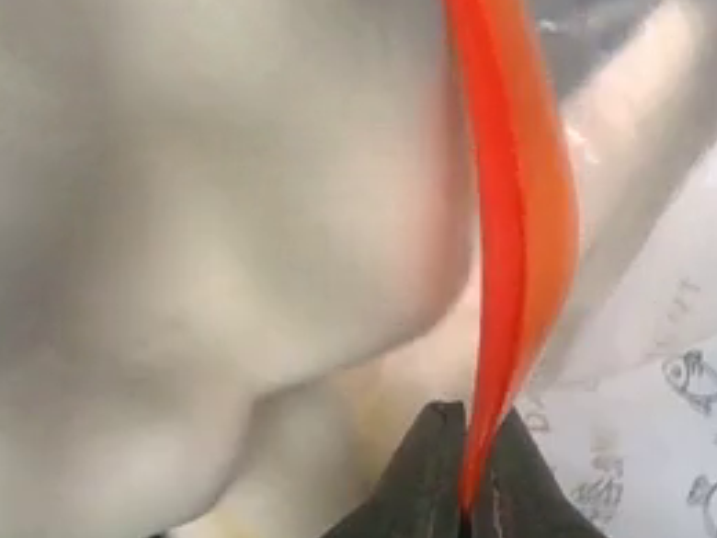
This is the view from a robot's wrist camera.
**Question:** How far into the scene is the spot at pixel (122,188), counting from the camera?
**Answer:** 9.8 cm

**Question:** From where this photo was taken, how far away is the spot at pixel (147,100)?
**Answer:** 9.5 cm

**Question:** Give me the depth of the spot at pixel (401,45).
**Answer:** 9.7 cm

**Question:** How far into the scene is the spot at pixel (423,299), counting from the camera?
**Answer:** 10.6 cm

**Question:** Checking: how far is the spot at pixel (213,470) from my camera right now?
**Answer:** 10.9 cm

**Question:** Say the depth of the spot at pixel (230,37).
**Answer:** 9.3 cm

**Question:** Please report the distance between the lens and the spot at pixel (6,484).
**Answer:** 9.9 cm

